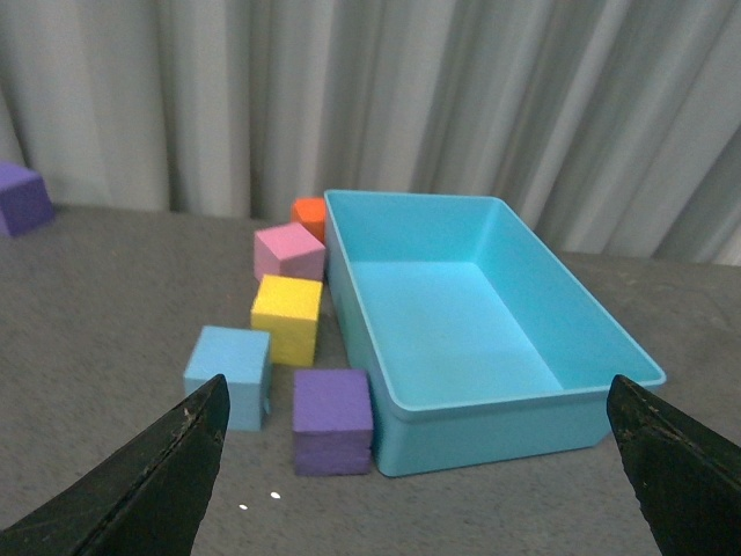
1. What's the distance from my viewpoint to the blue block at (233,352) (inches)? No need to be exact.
approximately 15in
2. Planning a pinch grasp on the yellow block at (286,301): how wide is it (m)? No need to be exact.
approximately 0.06m
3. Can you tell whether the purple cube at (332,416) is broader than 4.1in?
no
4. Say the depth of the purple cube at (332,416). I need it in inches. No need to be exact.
approximately 13in
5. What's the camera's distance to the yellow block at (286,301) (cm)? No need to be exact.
approximately 43cm
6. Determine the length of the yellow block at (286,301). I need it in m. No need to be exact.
approximately 0.08m
